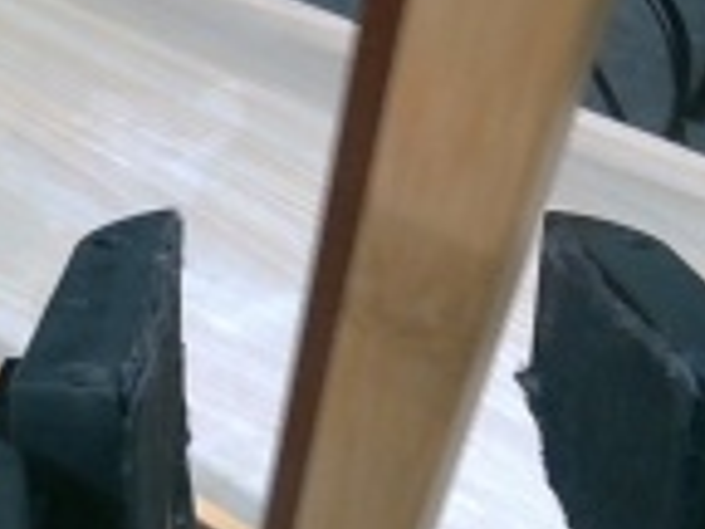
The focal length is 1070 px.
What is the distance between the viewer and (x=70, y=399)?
0.059 metres

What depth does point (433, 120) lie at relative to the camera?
0.117 meters

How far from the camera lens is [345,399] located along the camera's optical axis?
14.5 centimetres

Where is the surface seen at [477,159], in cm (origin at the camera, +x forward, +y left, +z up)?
(11.6, -1.3, 1.1)

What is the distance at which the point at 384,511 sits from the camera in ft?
0.496

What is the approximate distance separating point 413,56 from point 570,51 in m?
0.017

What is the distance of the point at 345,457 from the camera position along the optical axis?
0.150m

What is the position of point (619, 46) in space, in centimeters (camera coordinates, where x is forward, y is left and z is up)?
(130.0, -31.9, 26.4)

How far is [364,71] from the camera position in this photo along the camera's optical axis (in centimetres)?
11.8

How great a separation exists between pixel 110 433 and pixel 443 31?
0.214 ft

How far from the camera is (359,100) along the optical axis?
12.1 cm

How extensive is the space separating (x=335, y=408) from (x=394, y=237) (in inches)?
1.21

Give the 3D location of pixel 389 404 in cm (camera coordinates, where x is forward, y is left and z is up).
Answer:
(14.1, -0.5, -1.8)

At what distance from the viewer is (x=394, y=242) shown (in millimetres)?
128

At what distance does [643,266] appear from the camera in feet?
0.287
